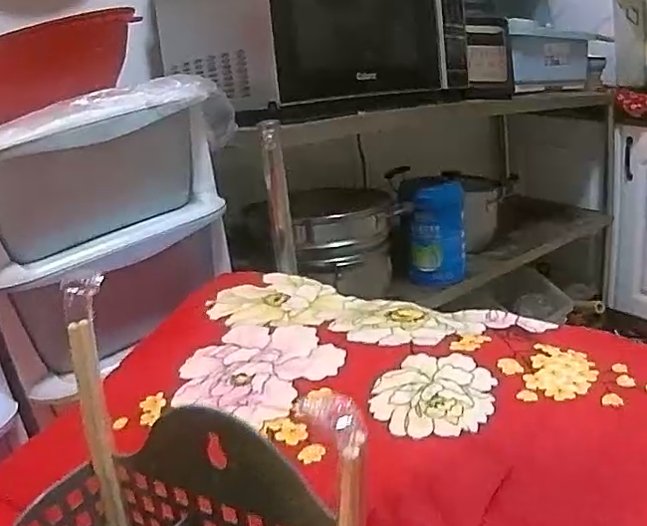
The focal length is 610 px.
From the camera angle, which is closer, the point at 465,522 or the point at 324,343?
the point at 465,522

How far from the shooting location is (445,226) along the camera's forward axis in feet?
3.734

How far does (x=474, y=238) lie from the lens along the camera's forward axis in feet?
4.202

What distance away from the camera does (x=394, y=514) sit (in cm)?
36.8

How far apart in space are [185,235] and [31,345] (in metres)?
0.249

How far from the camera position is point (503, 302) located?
1395 millimetres

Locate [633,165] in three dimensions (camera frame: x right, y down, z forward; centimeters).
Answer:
(86.1, -32.0, 157.3)

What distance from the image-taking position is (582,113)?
5.339 feet

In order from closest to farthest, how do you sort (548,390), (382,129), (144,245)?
1. (548,390)
2. (144,245)
3. (382,129)

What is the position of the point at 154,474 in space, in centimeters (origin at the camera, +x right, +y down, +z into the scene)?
(-8.1, 9.8, 27.0)

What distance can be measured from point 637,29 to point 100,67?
6.036 ft

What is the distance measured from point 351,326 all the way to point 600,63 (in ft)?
4.716

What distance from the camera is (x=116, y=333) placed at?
79.5 cm

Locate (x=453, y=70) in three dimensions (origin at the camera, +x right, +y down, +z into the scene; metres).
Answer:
(0.239, -0.379, 1.118)

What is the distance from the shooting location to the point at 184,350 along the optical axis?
628 mm

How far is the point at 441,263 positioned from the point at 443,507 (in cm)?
82.1

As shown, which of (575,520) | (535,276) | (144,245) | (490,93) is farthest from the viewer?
(535,276)

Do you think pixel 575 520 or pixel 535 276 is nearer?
pixel 575 520

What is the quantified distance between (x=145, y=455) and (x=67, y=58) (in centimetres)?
61.1

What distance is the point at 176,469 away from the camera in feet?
0.847

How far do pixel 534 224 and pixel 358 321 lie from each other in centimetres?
105.6

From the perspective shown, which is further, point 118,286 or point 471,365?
point 118,286

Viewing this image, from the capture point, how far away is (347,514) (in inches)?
5.98
